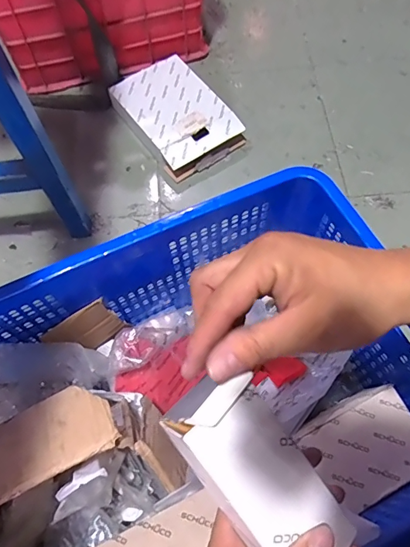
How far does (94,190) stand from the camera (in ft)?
3.14

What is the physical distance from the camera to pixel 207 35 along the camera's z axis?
1.18m

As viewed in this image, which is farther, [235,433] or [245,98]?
[245,98]

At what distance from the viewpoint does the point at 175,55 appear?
104.6cm

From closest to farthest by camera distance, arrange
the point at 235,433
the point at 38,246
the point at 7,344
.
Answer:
the point at 235,433 → the point at 7,344 → the point at 38,246

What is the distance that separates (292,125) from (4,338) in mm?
789

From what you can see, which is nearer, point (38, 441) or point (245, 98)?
point (38, 441)

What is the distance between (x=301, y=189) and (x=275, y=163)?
414 millimetres

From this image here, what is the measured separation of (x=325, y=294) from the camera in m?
0.24

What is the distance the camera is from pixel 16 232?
2.965 feet

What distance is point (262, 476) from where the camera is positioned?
258 millimetres

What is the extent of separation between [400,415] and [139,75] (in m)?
0.91

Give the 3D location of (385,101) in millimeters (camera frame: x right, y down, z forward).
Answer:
(426, -407, 1014)

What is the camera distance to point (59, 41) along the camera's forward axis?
983 millimetres

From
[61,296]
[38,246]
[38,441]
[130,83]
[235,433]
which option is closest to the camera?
[235,433]

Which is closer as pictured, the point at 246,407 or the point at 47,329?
the point at 246,407

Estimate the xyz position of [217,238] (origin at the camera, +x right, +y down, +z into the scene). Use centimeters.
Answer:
(1.7, -5.1, 61.7)

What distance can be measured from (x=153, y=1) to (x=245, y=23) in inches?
12.27

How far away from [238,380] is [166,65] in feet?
3.20

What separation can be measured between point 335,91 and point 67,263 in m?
0.83

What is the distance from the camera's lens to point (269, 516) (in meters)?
0.26

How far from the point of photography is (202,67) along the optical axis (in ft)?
3.65

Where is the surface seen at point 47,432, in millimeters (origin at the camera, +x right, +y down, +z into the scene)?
(-169, 171, 460)
